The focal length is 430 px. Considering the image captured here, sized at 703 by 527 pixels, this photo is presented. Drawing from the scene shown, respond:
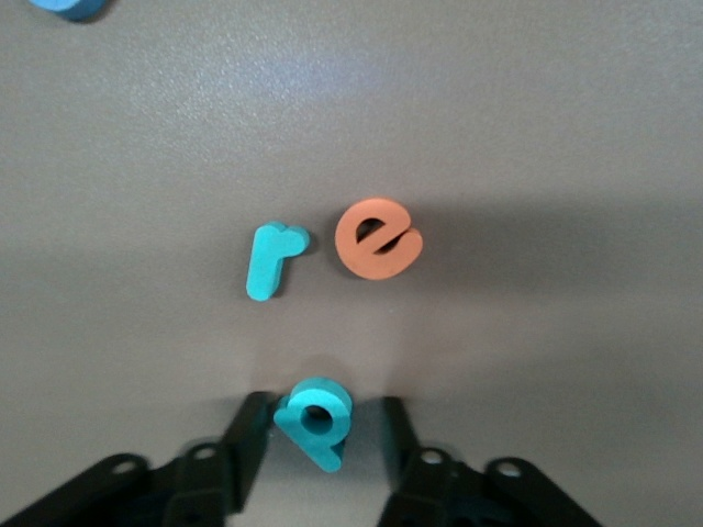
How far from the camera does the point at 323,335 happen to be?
0.148 meters

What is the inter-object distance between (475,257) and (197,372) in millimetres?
106

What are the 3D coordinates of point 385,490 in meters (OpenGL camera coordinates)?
(0.012, -0.086, -0.161)

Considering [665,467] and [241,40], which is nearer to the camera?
[241,40]

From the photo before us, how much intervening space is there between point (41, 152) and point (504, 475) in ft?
0.558

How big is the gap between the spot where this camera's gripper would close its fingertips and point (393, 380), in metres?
0.034

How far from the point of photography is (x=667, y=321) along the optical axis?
14.0cm

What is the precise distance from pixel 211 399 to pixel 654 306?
157 mm

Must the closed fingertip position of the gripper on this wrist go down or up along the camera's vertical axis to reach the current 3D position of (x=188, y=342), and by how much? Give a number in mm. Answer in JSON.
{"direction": "up", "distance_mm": 32}

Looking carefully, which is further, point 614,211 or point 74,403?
point 74,403

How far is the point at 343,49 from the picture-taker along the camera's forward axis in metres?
0.126

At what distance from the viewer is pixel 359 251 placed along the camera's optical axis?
0.432ft

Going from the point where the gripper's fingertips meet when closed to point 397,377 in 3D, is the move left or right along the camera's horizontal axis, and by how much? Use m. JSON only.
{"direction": "right", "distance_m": 0.026}

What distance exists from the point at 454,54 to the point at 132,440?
0.177m

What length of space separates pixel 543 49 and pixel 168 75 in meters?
0.113

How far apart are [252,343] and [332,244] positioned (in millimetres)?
46

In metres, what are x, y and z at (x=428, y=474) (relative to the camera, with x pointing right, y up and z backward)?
(0.019, -0.053, -0.107)

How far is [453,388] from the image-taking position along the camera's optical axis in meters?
0.150

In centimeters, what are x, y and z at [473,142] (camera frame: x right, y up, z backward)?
(3.7, 3.8, -13.1)

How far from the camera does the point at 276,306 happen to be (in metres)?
0.146

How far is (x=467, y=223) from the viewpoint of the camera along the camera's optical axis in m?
0.136

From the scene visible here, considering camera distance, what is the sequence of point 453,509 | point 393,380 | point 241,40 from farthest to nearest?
point 393,380 > point 241,40 > point 453,509

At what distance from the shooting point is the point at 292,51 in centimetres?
12.7

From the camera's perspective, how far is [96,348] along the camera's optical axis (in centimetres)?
15.3

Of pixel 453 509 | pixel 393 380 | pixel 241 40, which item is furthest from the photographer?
pixel 393 380

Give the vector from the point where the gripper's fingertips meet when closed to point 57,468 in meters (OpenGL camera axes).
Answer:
(-0.106, -0.020, -0.002)

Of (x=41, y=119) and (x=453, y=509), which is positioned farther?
(x=41, y=119)
